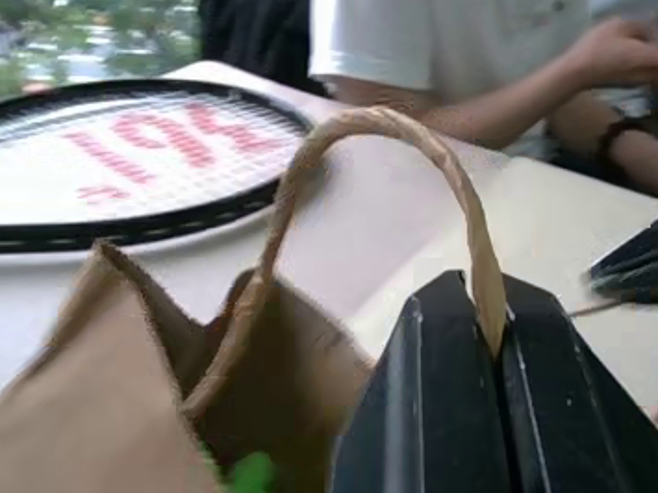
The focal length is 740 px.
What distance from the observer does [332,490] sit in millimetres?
64

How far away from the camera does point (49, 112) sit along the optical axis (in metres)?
0.644

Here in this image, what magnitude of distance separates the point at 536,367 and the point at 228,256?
440 mm

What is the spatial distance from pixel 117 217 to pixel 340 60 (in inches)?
15.09

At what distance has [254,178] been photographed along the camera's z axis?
0.579 meters

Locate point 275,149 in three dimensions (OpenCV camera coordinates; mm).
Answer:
(-43, -82, 630)

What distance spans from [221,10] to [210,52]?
0.058 m

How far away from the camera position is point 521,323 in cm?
7.6

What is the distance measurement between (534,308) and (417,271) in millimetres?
428

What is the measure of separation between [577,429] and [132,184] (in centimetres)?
51.8

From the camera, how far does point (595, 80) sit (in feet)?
2.504

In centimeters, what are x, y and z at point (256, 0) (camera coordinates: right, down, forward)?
(-8.7, -30.7, 93.3)

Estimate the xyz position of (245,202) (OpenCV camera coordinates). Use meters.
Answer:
(-0.058, -0.031, 0.535)

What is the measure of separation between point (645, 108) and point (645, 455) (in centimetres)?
93.1

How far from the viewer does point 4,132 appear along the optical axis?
0.604 m

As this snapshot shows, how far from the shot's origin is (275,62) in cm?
89.8

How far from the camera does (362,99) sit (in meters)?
0.822

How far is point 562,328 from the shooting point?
75 mm
